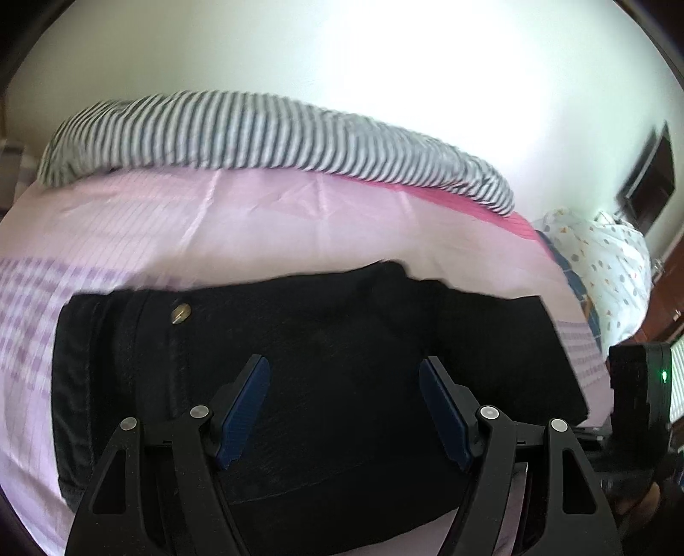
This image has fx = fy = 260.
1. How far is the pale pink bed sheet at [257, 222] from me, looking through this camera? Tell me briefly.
Roughly 10.8 in.
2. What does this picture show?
A gripper with two black fingers is held over a black garment, which looks like a pair of trousers or shorts, lying on a bed with a pink sheet and a long striped roll along the back.
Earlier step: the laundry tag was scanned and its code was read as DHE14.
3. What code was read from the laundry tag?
The code read from the laundry tag was DHE14.
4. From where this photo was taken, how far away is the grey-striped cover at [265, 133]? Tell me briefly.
Estimated at 11.9 in.
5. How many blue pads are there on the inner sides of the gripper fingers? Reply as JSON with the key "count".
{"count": 2}
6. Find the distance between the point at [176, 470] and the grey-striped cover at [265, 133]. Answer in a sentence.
The distance is about 14.6 in.
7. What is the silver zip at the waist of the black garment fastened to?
There is no silver zip in view at the waist; what shows there is a round, brass-coloured button.
